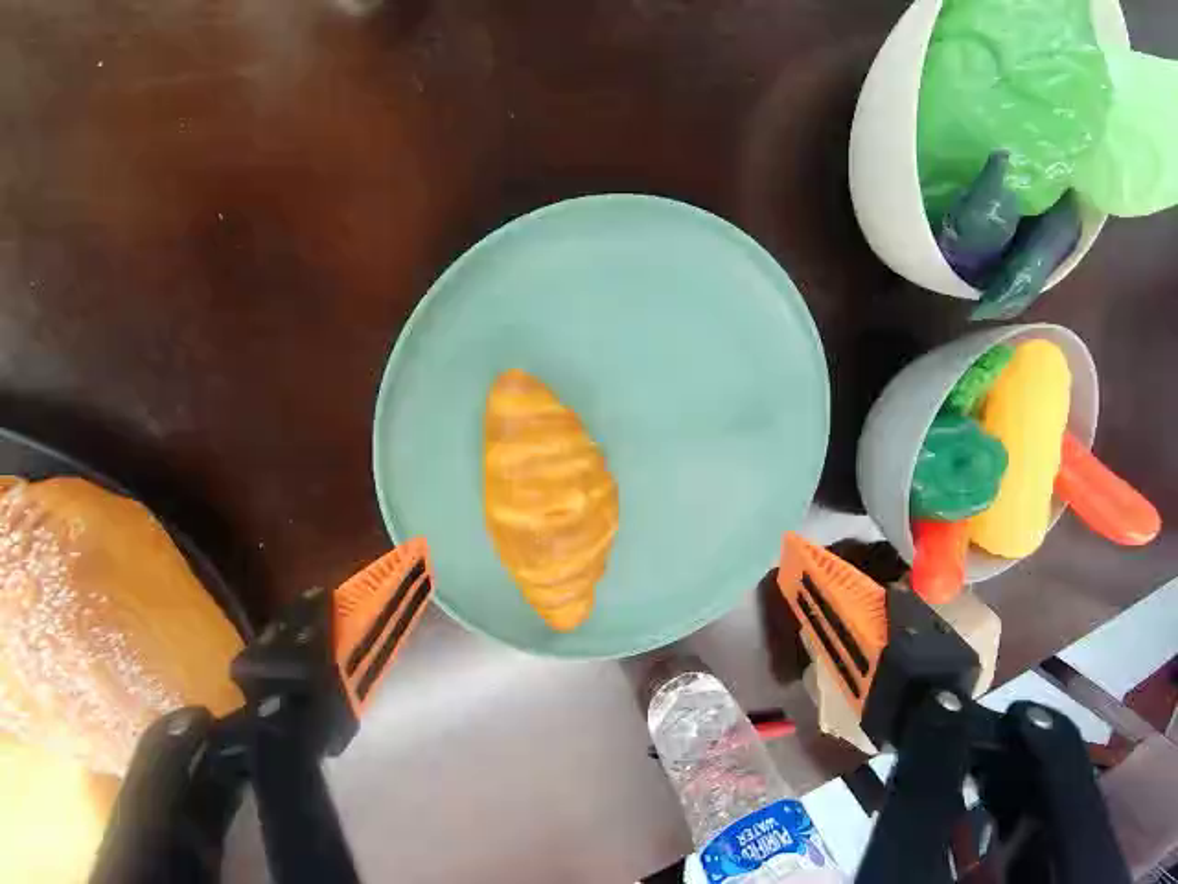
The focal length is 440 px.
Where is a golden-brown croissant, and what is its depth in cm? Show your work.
Location: (551, 500)
Edge pixels: (485, 500), (617, 500)
Span in the image = 617 - 485 = 132 px
Physical span ≈ 6.3 cm
Distance from the camera = focal length · physical span / span in the image = 440 · 6.3 / 132 = 21.0 cm
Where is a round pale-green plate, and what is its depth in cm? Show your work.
Location: (709, 369)
Edge pixels: (600, 196), (600, 658)
Span in the image = 658 - 196 = 462 px
Physical span ≈ 24.8 cm
Distance from the camera = focal length · physical span / span in the image = 440 · 24.8 / 462 = 23.6 cm
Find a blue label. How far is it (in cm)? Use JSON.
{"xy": [757, 846], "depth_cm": 21.2}
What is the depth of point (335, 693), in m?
0.09
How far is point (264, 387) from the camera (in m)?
0.19
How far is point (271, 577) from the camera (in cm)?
21.5
